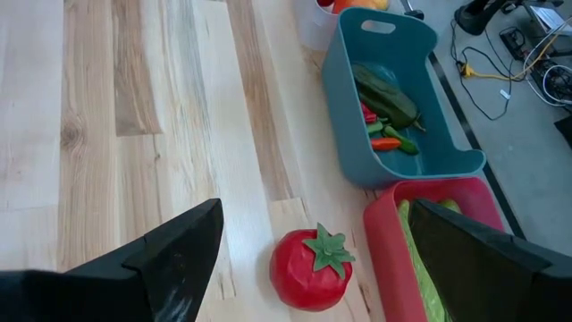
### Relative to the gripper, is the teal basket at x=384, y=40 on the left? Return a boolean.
False

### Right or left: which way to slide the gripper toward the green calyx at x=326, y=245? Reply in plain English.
Relative to the end effector, the green calyx at x=326, y=245 falls on the right.

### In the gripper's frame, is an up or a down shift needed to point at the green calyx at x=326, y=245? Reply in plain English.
In the gripper's own frame, pointing straight at the green calyx at x=326, y=245 requires the gripper to move down.

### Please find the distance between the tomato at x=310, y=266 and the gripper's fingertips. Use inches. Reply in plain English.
Distance from the claw tips to the tomato at x=310, y=266 is estimated at 5.0 in.

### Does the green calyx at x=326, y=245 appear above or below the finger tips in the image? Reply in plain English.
In the image, the green calyx at x=326, y=245 is below the finger tips.

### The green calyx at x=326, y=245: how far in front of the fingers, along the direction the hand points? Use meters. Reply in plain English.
The forward distance from the fingertips along the tool axis to the green calyx at x=326, y=245 is 0.101 m.

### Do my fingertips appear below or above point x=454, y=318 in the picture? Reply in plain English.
In the picture, the fingertips are above point x=454, y=318.

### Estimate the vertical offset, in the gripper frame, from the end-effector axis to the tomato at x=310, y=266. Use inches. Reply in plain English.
The up/down move of the end effector in its own frame that lines it up with the tomato at x=310, y=266 is 3.8 in down.

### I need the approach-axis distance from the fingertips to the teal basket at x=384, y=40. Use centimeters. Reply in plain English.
Projected onto the approach axis, the distance from the fingertips to the teal basket at x=384, y=40 comes to 31.2 cm.

